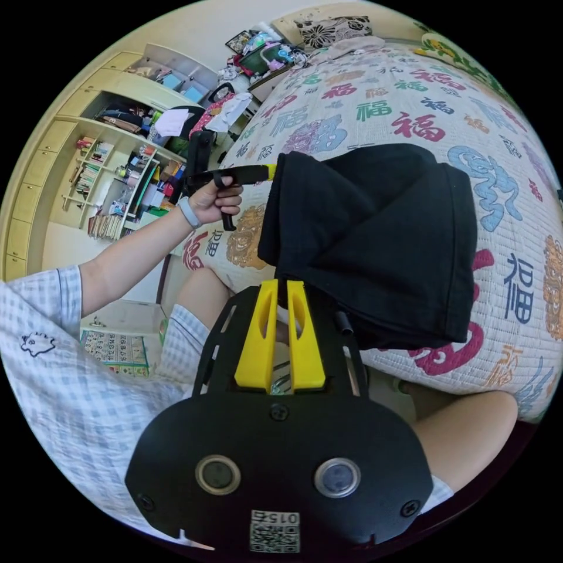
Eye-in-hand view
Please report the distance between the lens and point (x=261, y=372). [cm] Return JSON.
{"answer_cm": 6.2}

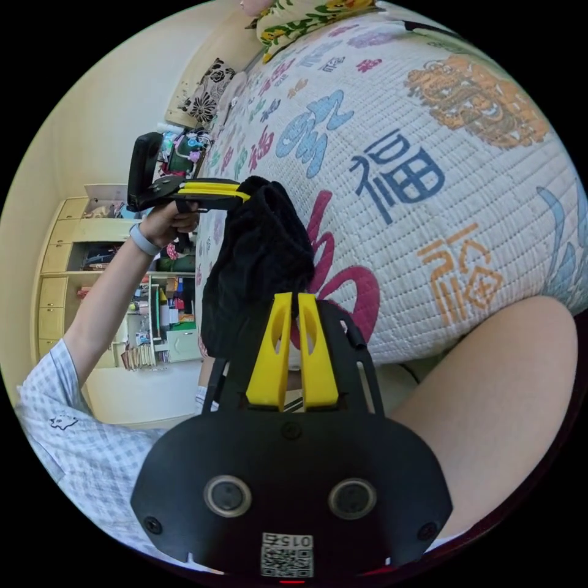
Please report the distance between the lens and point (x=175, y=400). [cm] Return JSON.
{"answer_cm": 220.8}

